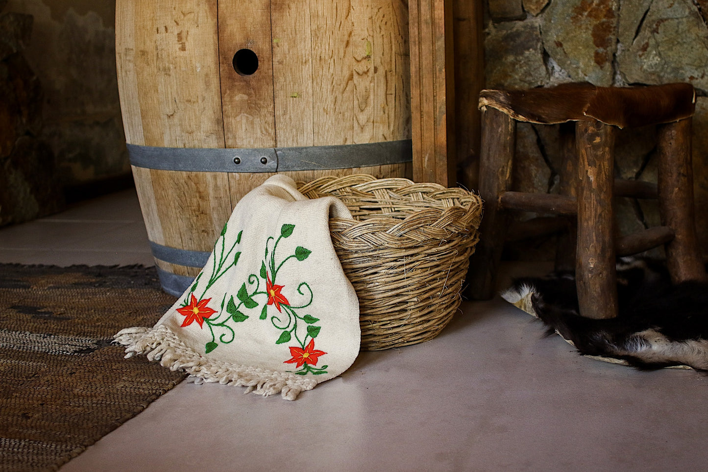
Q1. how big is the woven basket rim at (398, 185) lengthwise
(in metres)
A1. 0.40m

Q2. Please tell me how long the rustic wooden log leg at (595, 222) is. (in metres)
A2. 0.40m

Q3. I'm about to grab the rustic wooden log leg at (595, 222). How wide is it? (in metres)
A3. 0.07m

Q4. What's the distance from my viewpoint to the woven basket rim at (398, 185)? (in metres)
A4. 2.16m

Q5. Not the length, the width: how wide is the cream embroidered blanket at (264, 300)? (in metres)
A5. 0.43m

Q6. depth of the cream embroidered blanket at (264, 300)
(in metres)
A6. 1.94m

